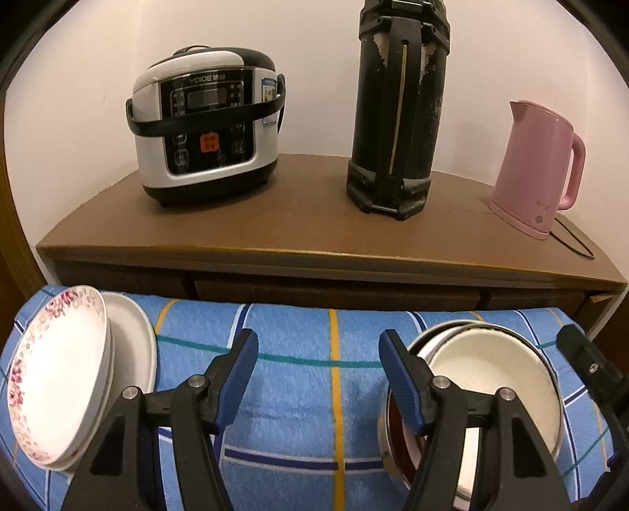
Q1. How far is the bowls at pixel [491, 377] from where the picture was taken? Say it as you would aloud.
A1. Twelve centimetres

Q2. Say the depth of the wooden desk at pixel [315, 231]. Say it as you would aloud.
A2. Twenty-four centimetres

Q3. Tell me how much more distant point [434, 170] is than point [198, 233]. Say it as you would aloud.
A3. Thirty centimetres

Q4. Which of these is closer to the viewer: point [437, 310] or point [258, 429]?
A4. Point [258, 429]

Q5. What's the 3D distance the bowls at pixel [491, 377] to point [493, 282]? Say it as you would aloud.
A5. Fourteen centimetres

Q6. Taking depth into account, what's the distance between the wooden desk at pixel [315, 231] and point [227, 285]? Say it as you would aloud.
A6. Ten centimetres

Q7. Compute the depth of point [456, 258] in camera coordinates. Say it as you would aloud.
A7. Twenty-two centimetres

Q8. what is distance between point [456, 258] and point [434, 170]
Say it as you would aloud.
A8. Forty-two centimetres

